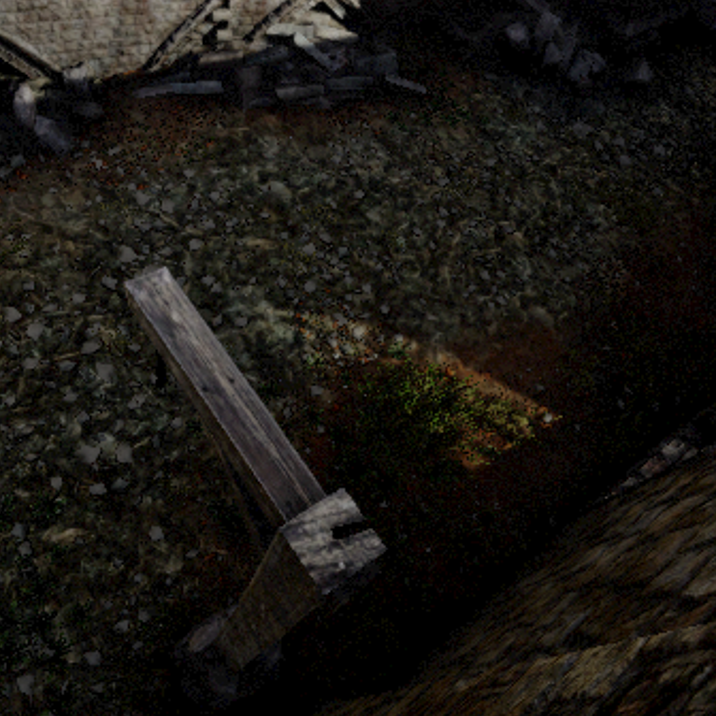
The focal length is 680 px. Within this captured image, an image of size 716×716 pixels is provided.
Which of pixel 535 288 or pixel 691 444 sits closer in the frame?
pixel 691 444

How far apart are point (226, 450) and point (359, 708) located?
239 cm

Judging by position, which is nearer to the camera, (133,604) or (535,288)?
(133,604)

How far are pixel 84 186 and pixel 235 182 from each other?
186 centimetres

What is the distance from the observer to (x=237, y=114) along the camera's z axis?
9447mm

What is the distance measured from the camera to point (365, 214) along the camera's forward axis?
916 cm

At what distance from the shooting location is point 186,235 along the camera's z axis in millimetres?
8501

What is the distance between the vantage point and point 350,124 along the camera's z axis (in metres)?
9.77

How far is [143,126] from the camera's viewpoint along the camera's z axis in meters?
9.07

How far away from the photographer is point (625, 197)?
10101 millimetres

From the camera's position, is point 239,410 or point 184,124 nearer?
point 239,410

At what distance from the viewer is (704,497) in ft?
14.5

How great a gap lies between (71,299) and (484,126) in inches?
255

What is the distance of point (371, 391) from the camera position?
7877 mm

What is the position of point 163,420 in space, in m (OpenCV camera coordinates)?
(-2.07, 0.63, 7.52)

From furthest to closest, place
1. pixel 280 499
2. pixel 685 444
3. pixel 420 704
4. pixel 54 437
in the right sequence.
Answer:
pixel 685 444, pixel 54 437, pixel 420 704, pixel 280 499

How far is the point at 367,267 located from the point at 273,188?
1.68 metres

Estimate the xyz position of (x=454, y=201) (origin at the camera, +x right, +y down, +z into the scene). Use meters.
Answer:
(1.40, -2.28, 9.56)

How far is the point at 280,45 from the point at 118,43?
2.20 metres

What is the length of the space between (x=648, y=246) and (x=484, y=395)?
12.7 ft

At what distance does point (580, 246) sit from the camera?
9.68m

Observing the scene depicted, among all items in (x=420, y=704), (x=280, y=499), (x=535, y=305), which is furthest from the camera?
(x=535, y=305)

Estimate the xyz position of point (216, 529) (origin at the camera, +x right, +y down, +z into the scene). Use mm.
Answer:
(-1416, 1694, 7179)
